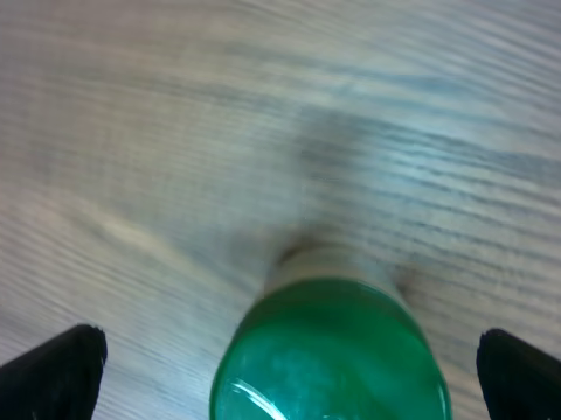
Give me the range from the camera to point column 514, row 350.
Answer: 78 millimetres
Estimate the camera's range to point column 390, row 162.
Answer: 175 millimetres
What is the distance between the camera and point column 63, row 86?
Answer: 193 millimetres
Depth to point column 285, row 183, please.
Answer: 182 millimetres
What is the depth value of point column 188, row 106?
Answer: 185 millimetres
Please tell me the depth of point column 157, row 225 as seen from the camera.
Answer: 192 millimetres
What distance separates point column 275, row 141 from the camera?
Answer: 181 millimetres
